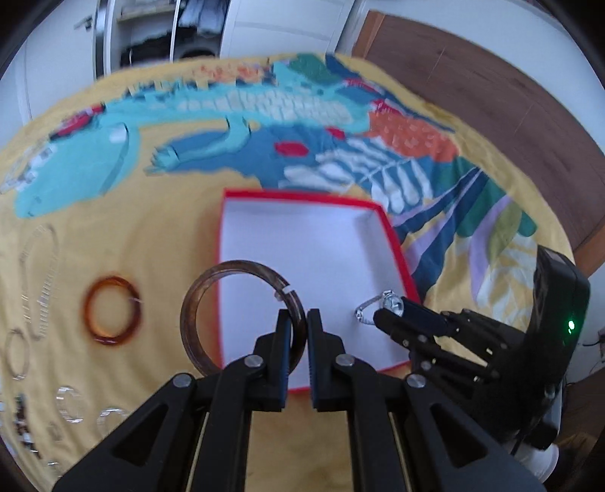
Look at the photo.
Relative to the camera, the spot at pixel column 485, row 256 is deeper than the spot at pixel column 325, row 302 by eight centimetres.
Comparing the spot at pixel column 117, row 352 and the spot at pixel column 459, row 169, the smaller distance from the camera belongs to the spot at pixel column 117, row 352.
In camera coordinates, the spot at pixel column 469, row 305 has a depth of twenty-eight centimetres.
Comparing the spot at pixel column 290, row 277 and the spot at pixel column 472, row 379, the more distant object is the spot at pixel column 290, row 277.
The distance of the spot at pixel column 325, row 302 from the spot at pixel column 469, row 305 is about twenty-three centimetres.
